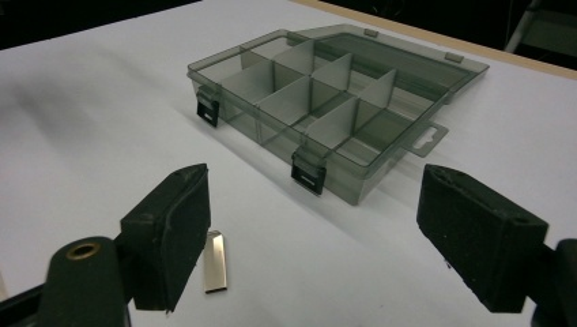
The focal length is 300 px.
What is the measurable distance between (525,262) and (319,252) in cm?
12.7

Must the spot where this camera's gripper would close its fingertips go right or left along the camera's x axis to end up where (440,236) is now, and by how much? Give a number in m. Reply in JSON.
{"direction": "right", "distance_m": 0.036}

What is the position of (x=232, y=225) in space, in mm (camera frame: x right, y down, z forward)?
(-37, 42, 197)

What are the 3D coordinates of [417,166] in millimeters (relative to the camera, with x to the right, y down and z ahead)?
(103, 3, 236)

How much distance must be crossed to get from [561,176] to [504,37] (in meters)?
1.586

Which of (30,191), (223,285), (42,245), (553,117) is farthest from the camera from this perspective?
(553,117)

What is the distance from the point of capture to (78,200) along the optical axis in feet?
0.699

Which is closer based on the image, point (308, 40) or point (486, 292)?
point (486, 292)

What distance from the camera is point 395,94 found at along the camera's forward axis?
286 millimetres

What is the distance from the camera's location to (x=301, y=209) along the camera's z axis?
0.207 metres

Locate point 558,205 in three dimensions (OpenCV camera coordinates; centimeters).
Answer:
(19.2, 3.0, 20.9)

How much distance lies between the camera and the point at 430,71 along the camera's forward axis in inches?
13.35

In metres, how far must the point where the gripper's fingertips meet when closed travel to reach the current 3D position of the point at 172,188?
0.053

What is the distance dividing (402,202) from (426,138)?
51 mm

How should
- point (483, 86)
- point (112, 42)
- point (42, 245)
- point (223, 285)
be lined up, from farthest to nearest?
point (112, 42), point (483, 86), point (42, 245), point (223, 285)

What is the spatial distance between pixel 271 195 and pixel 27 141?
0.228m

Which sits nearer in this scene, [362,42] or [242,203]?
[242,203]

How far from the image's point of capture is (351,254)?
0.182 metres

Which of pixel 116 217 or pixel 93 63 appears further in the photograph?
pixel 93 63

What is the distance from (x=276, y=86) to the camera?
0.972 ft

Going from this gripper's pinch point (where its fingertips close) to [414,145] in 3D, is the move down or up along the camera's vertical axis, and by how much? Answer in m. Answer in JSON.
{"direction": "up", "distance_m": 0.019}

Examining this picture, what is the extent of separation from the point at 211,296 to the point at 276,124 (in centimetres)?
11.8

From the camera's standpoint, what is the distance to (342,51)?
0.297 m

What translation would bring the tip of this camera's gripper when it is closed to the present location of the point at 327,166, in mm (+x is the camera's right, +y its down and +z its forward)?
(18, -4, 87)

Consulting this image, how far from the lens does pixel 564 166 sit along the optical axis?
0.774ft

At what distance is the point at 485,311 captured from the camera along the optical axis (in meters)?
0.158

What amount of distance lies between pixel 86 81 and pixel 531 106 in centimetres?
48.0
